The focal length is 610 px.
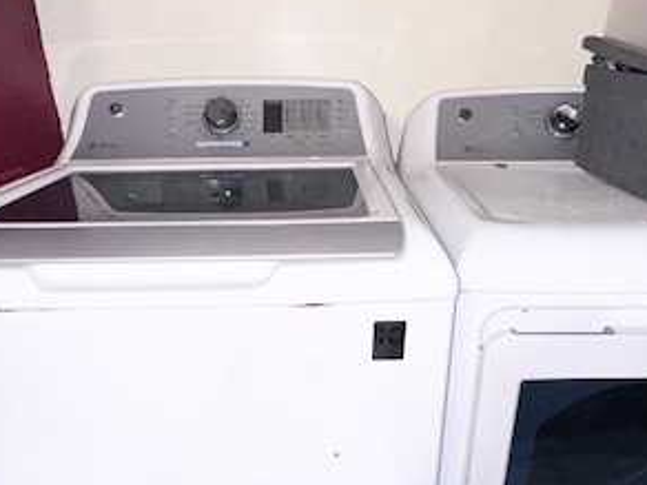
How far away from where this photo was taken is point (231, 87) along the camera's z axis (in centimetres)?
133

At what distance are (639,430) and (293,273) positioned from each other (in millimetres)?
674

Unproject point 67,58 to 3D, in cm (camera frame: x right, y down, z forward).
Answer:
(-63, -44, 159)

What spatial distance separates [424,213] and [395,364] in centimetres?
31

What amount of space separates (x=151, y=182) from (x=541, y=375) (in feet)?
2.71

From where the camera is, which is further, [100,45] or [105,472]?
[100,45]

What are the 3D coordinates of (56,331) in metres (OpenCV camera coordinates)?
(-0.35, 0.12, 0.80)

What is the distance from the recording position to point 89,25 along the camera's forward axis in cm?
156

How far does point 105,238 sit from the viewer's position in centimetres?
82

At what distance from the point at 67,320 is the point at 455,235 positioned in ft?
1.78

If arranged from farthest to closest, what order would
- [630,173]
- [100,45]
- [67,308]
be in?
[100,45] → [630,173] → [67,308]

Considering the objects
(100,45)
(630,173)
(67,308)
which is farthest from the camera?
(100,45)

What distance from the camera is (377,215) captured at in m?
0.90

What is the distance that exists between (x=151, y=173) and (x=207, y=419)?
58 centimetres

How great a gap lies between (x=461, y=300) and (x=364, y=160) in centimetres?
53

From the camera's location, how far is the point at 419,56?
63.0 inches

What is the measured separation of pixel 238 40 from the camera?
5.17 feet

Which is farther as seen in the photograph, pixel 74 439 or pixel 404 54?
pixel 404 54

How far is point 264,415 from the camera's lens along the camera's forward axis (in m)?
0.85

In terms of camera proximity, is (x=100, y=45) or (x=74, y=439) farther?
(x=100, y=45)

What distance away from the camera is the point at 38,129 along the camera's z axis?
1541 millimetres

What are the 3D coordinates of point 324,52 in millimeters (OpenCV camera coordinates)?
(2, -455, 1590)

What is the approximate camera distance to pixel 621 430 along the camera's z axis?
3.26 ft
